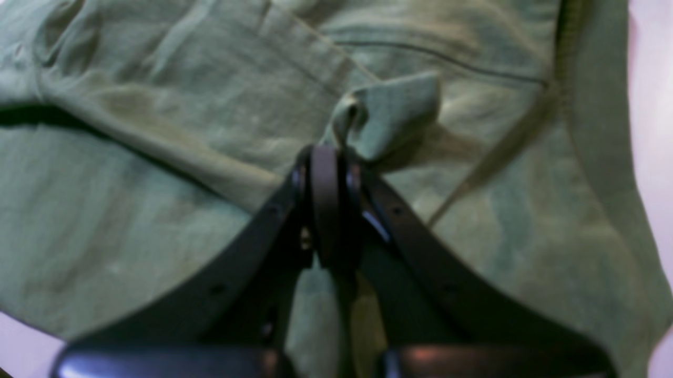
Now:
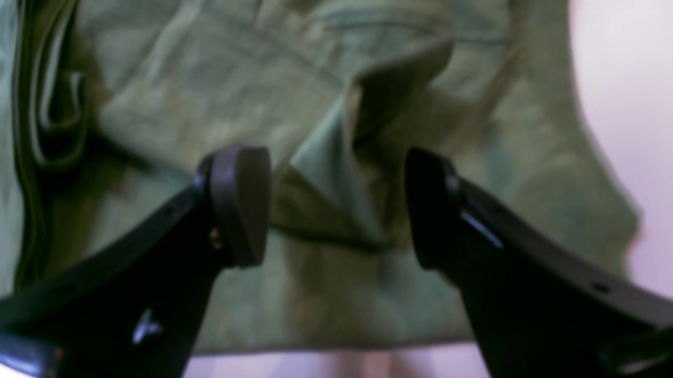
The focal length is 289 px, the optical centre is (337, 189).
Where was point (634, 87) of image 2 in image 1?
out of view
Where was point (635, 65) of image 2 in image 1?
out of view
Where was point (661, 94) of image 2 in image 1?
out of view
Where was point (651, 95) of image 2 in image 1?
out of view
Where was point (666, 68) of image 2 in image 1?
out of view
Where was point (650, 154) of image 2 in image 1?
out of view
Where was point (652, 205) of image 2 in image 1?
out of view
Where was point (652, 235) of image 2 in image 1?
out of view
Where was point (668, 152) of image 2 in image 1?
out of view
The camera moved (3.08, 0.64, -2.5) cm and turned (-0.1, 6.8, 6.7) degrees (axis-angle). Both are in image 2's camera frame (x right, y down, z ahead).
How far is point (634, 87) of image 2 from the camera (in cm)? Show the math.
Same point in image 1: out of view, so can't triangulate
Depth ≈ 13.3 cm
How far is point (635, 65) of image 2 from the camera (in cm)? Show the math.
Same point in image 1: out of view, so can't triangulate
Depth ≈ 13.5 cm
